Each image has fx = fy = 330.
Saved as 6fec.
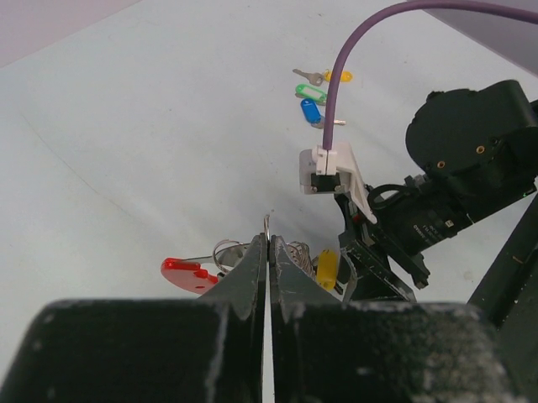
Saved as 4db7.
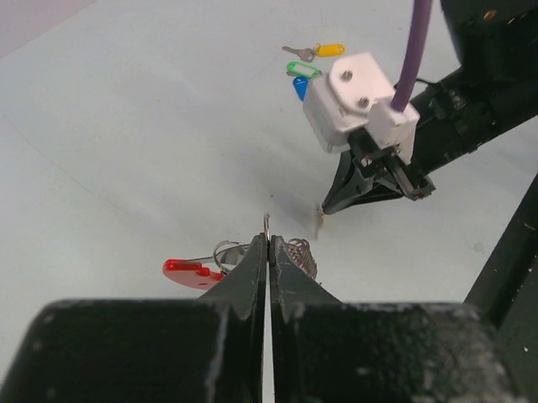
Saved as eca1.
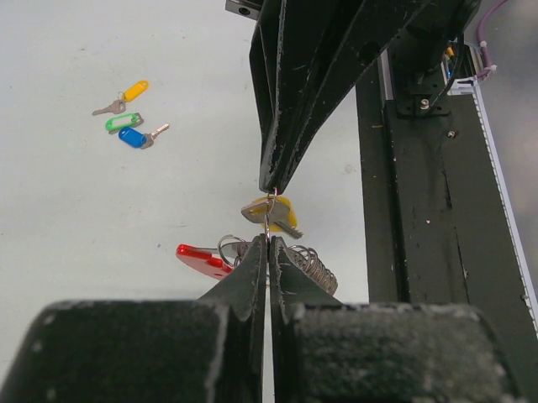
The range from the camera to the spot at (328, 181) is 423 millimetres.
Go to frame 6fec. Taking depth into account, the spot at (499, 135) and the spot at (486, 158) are 14 millimetres apart.
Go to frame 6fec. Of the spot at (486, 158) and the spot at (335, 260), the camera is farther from the spot at (335, 260).
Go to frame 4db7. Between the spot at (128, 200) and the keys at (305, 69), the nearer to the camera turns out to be the spot at (128, 200).
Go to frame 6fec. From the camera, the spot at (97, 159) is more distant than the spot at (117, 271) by 63 millimetres.
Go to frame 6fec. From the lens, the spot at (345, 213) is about 291 millimetres away.
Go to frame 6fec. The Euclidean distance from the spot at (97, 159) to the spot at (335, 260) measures 341 millimetres.
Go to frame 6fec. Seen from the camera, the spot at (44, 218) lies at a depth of 397 millimetres.
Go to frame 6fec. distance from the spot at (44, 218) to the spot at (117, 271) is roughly 117 millimetres
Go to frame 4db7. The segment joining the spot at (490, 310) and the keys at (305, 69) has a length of 400 millimetres.
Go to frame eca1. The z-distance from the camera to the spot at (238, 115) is 480 millimetres.
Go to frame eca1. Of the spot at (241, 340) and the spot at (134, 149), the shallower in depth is the spot at (241, 340).
